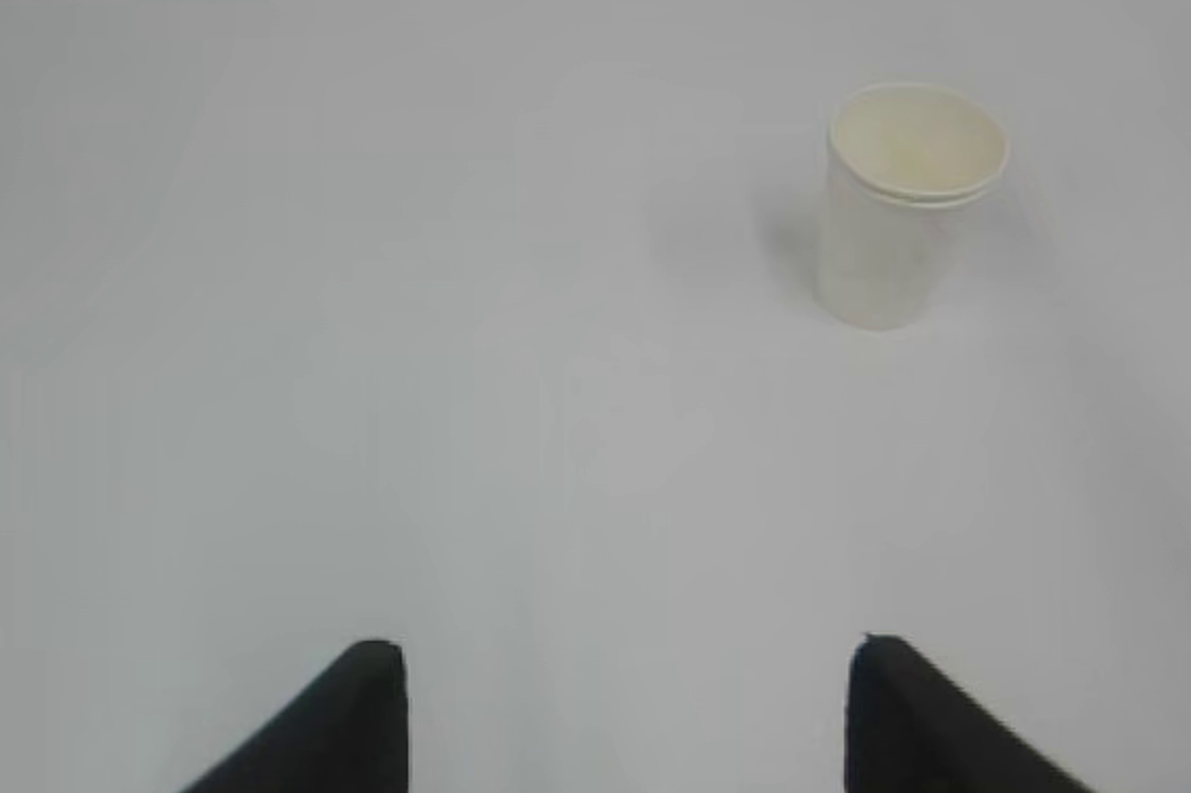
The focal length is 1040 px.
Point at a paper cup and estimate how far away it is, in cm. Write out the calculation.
Pixel: (906, 206)
Endpoints: (828, 165), (956, 240)
Size in pixels = √((956 - 828)² + (240 - 165)²) = 148 px
True size ≈ 6.1 cm
Distance from the camera = focal length × true size / size in pixels = 1040 × 6.1 / 148 = 42.9 cm
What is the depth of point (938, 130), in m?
0.447
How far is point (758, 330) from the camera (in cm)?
47.4
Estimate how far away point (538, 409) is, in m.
0.445
